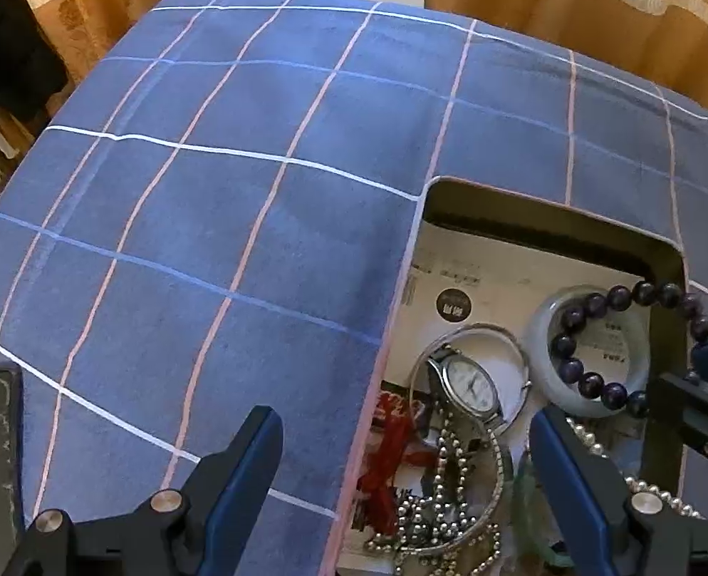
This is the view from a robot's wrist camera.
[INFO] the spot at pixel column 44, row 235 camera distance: 264mm
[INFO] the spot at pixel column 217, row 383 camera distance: 217mm
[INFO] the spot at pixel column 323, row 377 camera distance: 216mm
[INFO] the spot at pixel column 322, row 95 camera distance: 293mm
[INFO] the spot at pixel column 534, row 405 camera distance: 205mm
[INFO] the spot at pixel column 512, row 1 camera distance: 580mm
